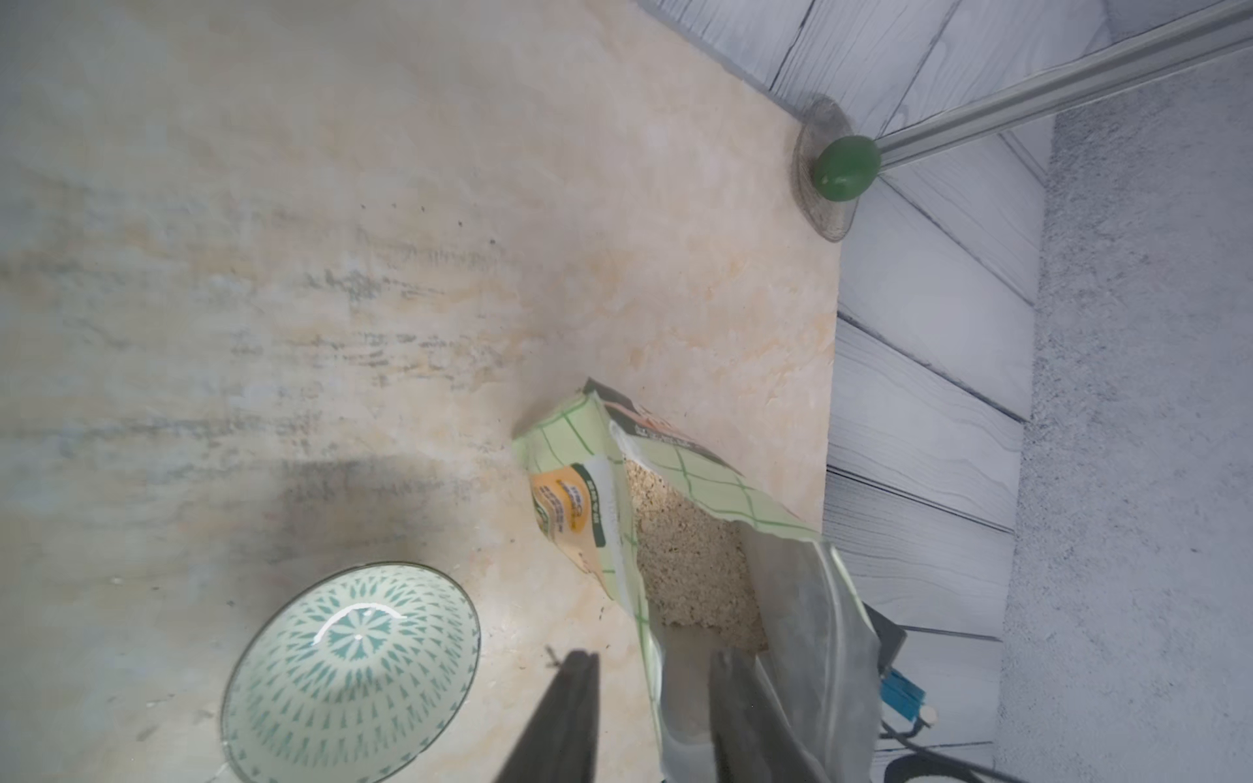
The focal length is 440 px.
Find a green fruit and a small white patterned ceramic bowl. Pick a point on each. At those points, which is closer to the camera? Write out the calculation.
Green fruit: at (846, 169), depth: about 50.6 cm
Small white patterned ceramic bowl: at (354, 673), depth: about 26.5 cm
Comparison: 26.5 < 50.6
Closer: small white patterned ceramic bowl
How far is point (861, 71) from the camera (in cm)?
48.3
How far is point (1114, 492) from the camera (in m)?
0.499
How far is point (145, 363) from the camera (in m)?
0.210
